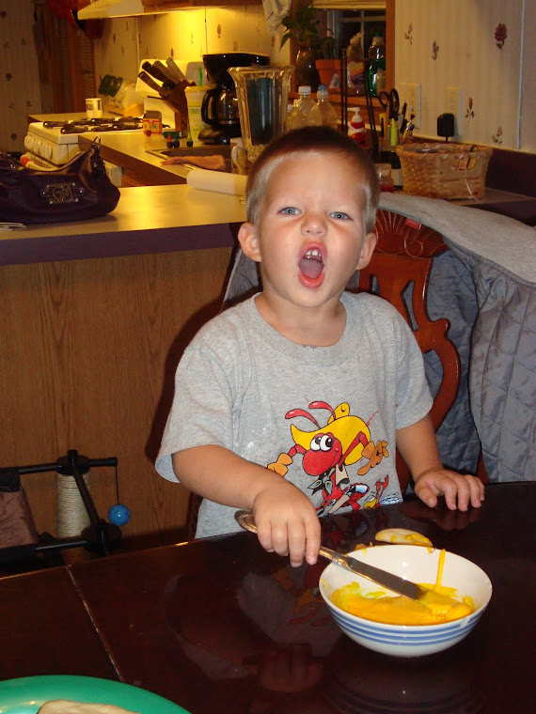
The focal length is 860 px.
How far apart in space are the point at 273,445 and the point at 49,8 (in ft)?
23.2

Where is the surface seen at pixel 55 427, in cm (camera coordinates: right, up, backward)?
(-53, -18, -216)

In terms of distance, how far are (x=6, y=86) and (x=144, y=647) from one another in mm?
7713

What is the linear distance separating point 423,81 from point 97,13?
291 cm

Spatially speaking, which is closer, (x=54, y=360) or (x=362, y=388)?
(x=362, y=388)

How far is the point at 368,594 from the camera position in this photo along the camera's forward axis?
0.74 m

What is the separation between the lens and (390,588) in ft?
2.35

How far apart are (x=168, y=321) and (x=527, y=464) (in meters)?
1.17

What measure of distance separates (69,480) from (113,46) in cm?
494

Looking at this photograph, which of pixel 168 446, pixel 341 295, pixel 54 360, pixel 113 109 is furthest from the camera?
pixel 113 109

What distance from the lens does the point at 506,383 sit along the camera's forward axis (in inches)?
49.0

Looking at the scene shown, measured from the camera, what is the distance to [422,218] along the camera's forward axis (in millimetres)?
1399

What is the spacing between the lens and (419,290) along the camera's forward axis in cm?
138

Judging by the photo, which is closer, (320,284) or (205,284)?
(320,284)

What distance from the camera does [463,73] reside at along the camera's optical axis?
7.82ft

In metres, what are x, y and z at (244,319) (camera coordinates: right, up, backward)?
(-0.03, 0.05, -1.19)

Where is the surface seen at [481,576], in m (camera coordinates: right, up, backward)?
(0.18, -0.19, -0.73)

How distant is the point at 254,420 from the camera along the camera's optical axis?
1156mm

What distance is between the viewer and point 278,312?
1195 millimetres

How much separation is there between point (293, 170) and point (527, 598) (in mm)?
624

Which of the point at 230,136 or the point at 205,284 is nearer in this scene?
the point at 205,284

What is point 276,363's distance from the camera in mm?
1164

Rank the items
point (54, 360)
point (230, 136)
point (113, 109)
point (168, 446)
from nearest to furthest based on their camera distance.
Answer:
point (168, 446) < point (54, 360) < point (230, 136) < point (113, 109)
